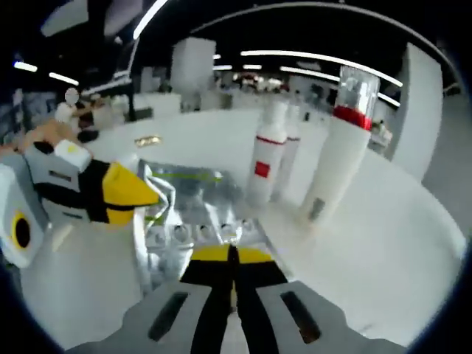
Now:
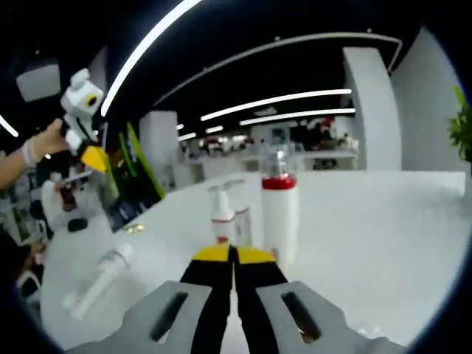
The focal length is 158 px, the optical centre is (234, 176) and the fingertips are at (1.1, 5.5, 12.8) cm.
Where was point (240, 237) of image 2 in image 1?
[280, 174]
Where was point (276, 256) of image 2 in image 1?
[319, 209]
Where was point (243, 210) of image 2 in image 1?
[295, 138]
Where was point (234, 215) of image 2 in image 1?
[286, 140]
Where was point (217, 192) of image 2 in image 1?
[273, 103]
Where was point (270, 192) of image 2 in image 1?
[343, 124]
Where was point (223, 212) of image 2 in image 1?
[274, 129]
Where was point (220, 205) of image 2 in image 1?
[273, 120]
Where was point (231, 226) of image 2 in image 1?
[278, 154]
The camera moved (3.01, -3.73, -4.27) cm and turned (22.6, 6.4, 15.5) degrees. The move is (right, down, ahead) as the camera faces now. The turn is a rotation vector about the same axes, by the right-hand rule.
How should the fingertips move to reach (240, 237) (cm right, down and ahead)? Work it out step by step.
Match in image 1: (280, 174)
Lens distortion: small
Corrected for the turn = (280, 174) rotated by (-22.6, -6.4, -15.5) degrees = (270, 227)
Parallax in x = 270 - 240 = 30 px
Pixels from centre = 270 - 234 = 36 px
Depth = (focal length * move right - pixels from centre * move ahead) / parallax = (158 * 3.01 - 36 * (-4.27)) / 30 = (475.58 - (-153.72)) / 30 = 629.3 / 30 = 21.0 cm
Right of the camera: about 0.8 cm
Down from the camera: about 8.7 cm
From the fingertips = (right, down, depth) - fingertips = (0.8, 8.7, 21.0) - (1.1, 5.5, 12.8) = (-0.3, 3.2, 8.2) cm
Is that point where the fingertips would close? no
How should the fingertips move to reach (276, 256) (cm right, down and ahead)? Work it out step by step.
Match in image 1: (319, 209)
Lens distortion: too large to triangulate
Estimated depth: about 17.7 cm
Right of the camera: about 5.5 cm
Down from the camera: about 10.2 cm
From the fingertips = (right, down, depth) - fingertips = (5.5, 10.2, 17.7) - (1.1, 5.5, 12.8) = (4.4, 4.7, 4.9) cm
Is that point where the fingertips would close? no
